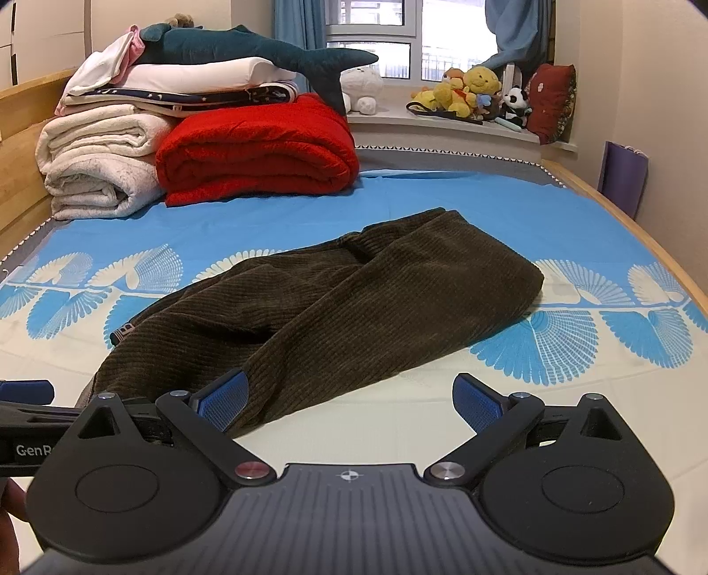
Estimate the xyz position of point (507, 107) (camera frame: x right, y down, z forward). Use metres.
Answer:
(0.690, -0.834, 1.169)

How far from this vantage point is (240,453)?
6.2 centimetres

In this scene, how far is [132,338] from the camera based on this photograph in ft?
0.994

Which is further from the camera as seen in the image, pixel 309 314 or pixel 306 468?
pixel 309 314

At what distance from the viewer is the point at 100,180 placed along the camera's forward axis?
2.402 feet

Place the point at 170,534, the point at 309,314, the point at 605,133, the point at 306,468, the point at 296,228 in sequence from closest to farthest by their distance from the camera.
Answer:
the point at 170,534 → the point at 306,468 → the point at 309,314 → the point at 296,228 → the point at 605,133

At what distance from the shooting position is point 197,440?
64 mm

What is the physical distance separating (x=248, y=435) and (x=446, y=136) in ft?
3.985

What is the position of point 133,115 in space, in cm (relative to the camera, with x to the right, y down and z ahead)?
(-62.4, -51.7, 68.6)

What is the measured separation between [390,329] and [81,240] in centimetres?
89.3

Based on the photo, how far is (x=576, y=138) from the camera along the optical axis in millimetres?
1031

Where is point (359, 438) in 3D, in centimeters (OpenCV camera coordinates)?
(0.9, 14.6, 31.8)

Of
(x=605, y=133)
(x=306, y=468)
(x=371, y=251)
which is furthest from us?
(x=605, y=133)

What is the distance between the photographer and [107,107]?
0.660 metres

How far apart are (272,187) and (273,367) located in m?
0.604

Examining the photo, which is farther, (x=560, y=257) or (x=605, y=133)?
(x=605, y=133)

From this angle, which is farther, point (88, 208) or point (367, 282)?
point (88, 208)

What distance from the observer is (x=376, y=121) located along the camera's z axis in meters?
1.131

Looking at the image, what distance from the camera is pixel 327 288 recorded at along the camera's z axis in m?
0.453

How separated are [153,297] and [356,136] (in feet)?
3.201

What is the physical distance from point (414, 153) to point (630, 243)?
0.808 meters

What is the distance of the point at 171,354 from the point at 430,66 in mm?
2057

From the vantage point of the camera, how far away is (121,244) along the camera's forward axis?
2.168ft
